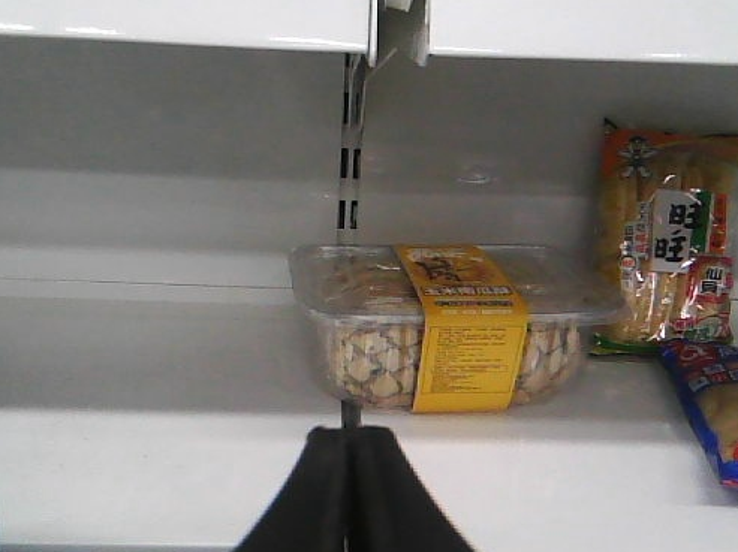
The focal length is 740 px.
end effector tip to the yellow label at pixel (475, 311) distance = 39.0 cm
